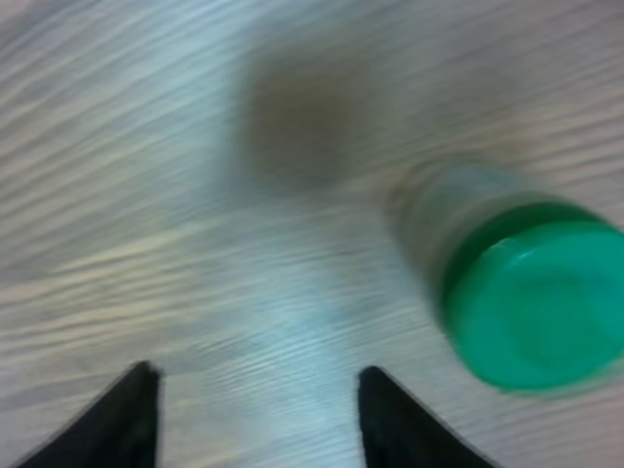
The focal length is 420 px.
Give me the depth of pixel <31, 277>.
Around 8.5 inches.

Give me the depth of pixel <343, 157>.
Around 7.9 inches.

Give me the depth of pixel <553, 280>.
Around 5.1 inches.

